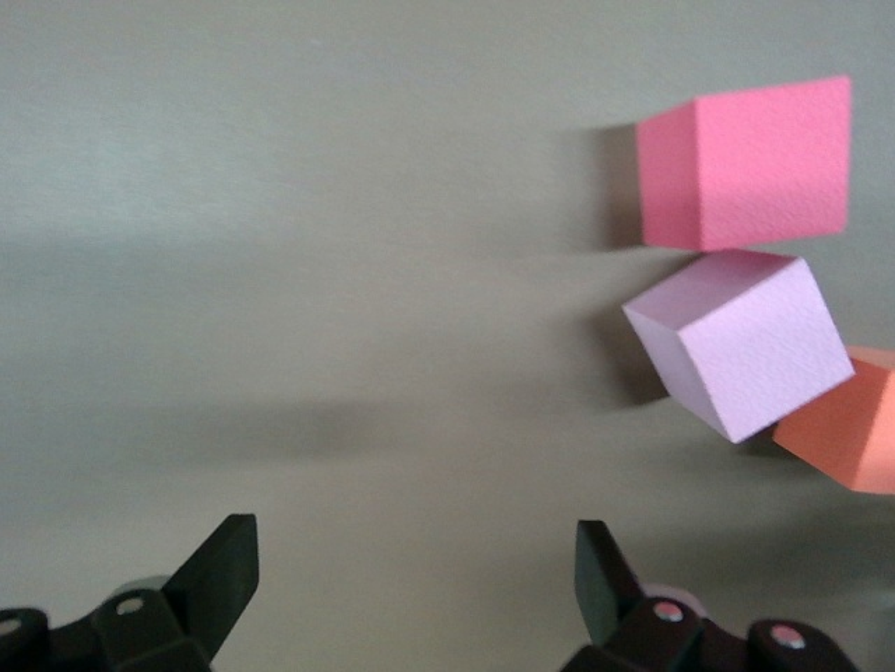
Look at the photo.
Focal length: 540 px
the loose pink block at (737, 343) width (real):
3.3 inches
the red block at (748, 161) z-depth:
8.3 inches
